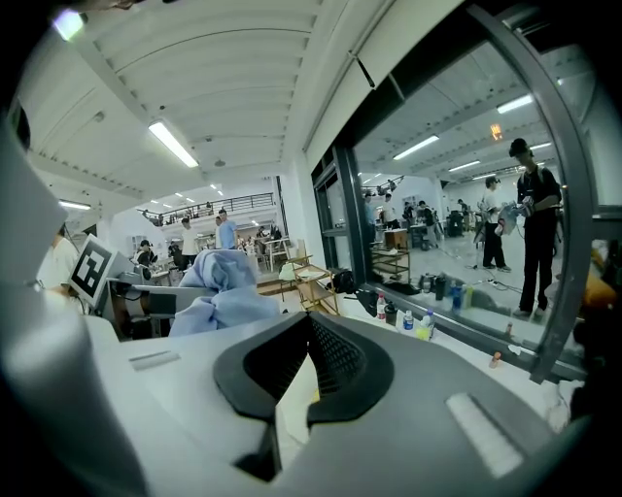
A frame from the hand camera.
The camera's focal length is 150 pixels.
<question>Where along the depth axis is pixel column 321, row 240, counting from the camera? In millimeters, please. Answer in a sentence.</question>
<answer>Relative to the camera, pixel column 321, row 240 sits at a depth of 2447mm.</answer>
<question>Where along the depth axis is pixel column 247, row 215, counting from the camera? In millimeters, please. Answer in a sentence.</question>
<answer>Relative to the camera, pixel column 247, row 215 sits at a depth of 4282mm.</answer>
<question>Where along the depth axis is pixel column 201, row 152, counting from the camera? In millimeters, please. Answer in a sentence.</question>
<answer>Relative to the camera, pixel column 201, row 152 sits at a depth of 2023mm.</answer>
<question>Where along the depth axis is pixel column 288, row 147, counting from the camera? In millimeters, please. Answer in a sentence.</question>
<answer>Relative to the camera, pixel column 288, row 147 sits at a depth of 2373mm.</answer>
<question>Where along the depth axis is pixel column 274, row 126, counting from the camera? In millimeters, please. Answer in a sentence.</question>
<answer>Relative to the camera, pixel column 274, row 126 sits at a depth of 1923mm.</answer>
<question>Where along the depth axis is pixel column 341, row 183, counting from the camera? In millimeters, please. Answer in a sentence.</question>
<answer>Relative to the camera, pixel column 341, row 183 sits at a depth of 1508mm.</answer>
